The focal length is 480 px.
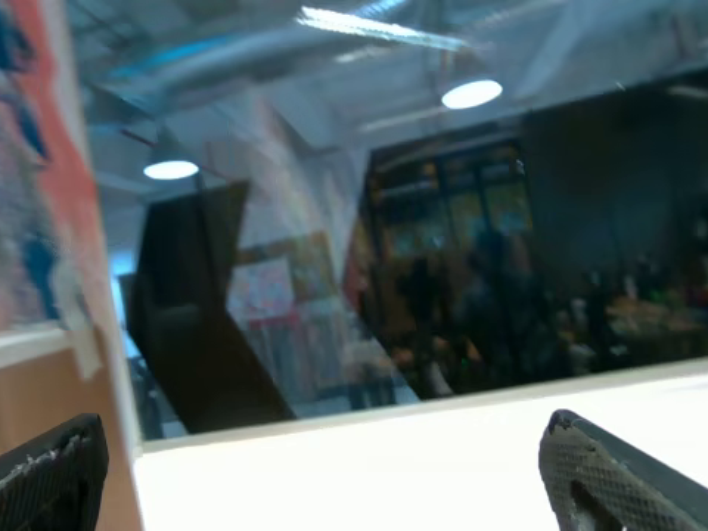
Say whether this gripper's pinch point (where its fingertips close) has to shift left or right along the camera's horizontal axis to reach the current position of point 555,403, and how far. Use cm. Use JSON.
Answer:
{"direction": "right", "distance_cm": 30.7}

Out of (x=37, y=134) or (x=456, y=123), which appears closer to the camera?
(x=37, y=134)

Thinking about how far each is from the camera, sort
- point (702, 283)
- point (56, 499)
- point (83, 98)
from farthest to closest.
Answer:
1. point (83, 98)
2. point (702, 283)
3. point (56, 499)

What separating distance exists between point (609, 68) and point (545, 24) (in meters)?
0.132

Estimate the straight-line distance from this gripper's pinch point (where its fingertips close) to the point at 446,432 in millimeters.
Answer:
711

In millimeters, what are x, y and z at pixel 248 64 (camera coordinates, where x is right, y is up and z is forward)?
(-201, 381, 892)

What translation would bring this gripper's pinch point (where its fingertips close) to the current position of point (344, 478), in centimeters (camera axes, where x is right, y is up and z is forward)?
(-0.9, -30.8, 67.2)

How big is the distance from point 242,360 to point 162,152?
0.416 meters

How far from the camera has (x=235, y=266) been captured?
85.5cm

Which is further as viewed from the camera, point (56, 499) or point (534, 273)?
point (534, 273)

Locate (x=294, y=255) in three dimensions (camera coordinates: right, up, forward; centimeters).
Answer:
(-10.8, 1.7, 85.3)

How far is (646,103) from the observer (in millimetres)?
803

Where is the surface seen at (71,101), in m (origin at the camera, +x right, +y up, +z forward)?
(-0.498, 0.290, 0.806)

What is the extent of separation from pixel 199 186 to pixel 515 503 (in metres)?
0.742

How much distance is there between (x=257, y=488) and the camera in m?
0.781

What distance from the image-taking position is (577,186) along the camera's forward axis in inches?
31.94

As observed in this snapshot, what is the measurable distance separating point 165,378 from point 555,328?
2.204 feet

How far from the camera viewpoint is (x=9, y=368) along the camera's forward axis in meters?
0.596

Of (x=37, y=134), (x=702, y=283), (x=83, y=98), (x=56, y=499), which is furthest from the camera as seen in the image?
(x=83, y=98)

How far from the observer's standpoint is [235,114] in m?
0.890

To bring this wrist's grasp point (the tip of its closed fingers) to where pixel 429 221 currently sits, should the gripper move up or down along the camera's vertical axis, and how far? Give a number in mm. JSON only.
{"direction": "up", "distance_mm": 109}

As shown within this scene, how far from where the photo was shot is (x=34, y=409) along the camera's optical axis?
2.032ft

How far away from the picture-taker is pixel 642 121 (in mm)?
803

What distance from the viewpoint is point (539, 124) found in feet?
2.716

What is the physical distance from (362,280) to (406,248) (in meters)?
0.095

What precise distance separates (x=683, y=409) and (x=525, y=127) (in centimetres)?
48.8

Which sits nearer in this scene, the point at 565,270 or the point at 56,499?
the point at 56,499
